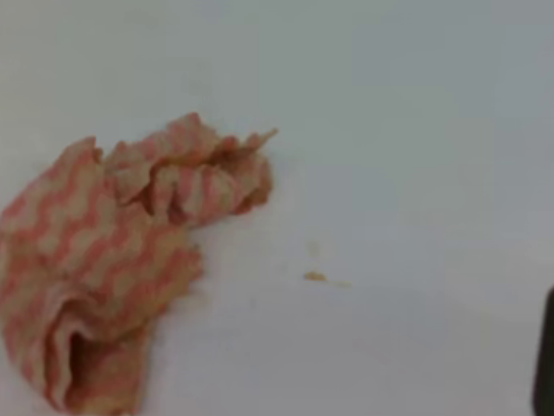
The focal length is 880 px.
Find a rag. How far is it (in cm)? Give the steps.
Position in the image: (106, 261)
Endpoints: (26, 187), (190, 288)
Size in pixels = sqrt((190 - 26)**2 + (288 - 187)**2) = 193 px
Physical size ~ 8.0 cm
Distance = focal length * physical size / size in pixels = 880 * 8.0 / 193 = 36.5 cm
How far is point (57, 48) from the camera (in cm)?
50.3
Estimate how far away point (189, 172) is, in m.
0.361
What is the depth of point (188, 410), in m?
0.309
